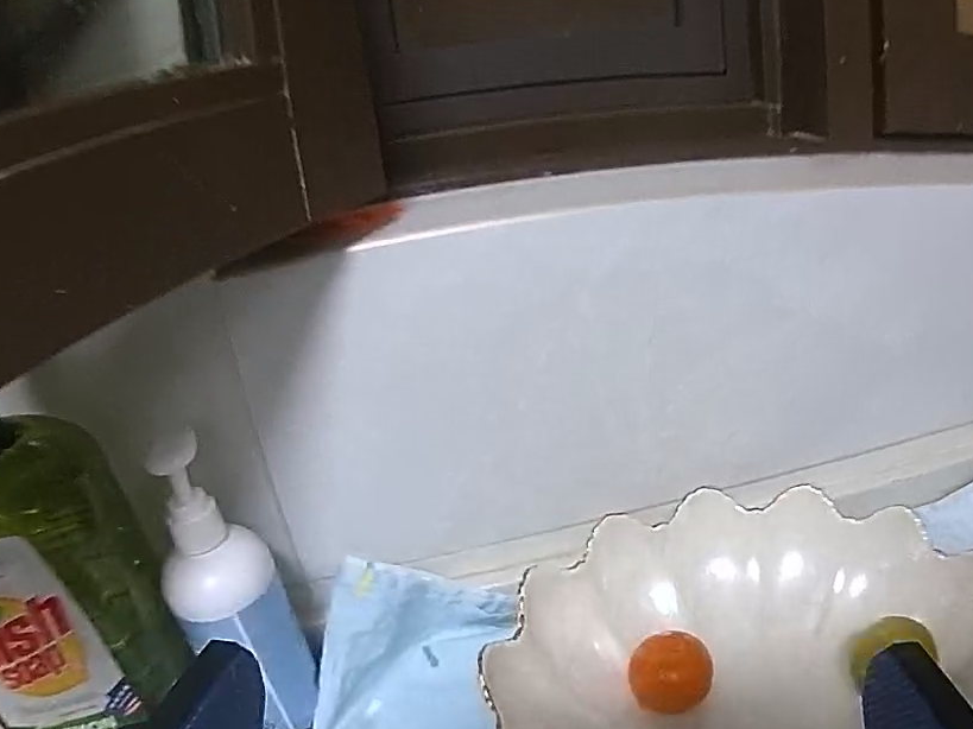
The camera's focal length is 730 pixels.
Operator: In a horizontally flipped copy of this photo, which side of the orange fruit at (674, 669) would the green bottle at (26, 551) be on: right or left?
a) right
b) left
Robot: a) right
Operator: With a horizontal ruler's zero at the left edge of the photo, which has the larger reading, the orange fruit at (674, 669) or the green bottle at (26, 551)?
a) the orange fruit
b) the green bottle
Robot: a) the orange fruit
